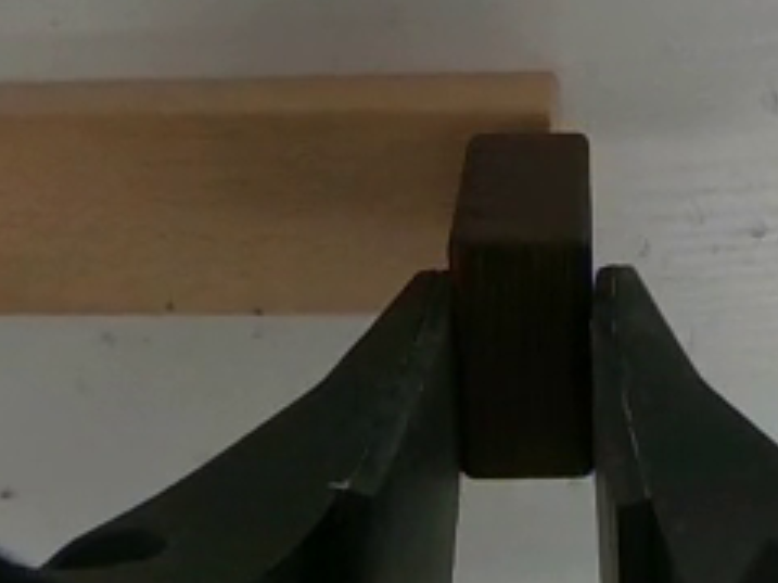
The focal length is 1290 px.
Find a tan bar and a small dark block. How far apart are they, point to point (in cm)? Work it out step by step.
Tan bar: at (183, 197), depth ~ 17.0 cm
Small dark block: at (519, 252), depth ~ 13.4 cm
Offset in the image plane ~ 4.6 cm
Depth offset = 17.0 - 13.4 = 3.6 cm
Total distance = sqrt(offset in the image plane**2 + depth offset**2) = sqrt(4.6**2 + 3.6**2) = 5.8 cm
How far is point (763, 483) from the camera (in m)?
0.08
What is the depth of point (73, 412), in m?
0.20
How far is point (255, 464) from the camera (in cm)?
8.9
